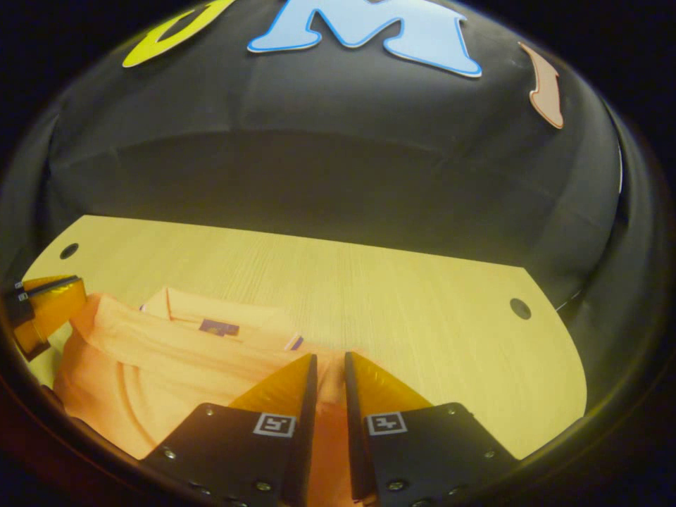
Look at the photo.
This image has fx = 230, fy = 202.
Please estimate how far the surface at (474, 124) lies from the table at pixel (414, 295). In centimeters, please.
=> 31.0 centimeters
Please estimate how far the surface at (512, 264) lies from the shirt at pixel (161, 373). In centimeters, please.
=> 63.6 centimeters
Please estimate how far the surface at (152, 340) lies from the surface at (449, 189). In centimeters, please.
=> 44.5 centimeters
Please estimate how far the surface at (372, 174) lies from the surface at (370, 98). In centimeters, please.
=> 13.1 centimeters
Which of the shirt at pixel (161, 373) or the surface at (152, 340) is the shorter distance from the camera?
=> the shirt at pixel (161, 373)
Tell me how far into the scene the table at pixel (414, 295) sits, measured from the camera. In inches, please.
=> 11.2 inches
